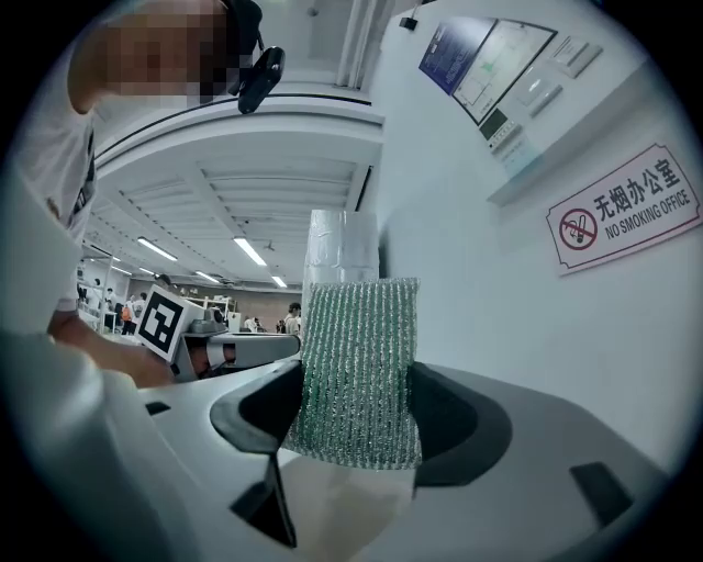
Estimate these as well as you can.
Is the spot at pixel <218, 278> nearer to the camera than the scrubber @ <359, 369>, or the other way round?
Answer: scrubber @ <359, 369>
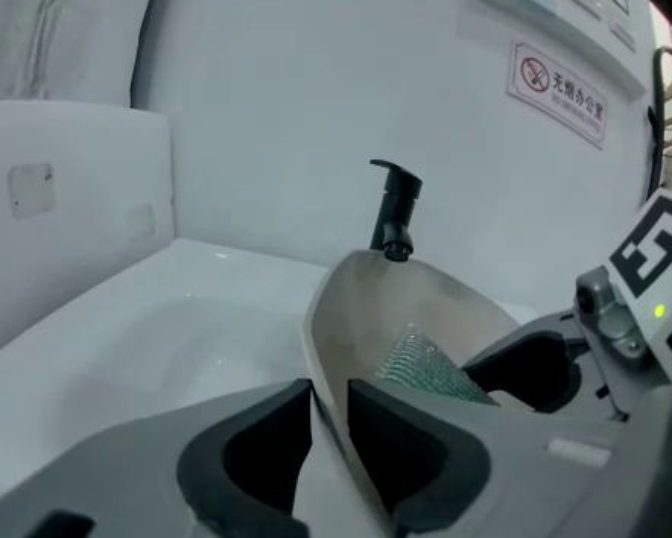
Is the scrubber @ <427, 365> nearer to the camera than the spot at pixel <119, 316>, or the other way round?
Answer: scrubber @ <427, 365>
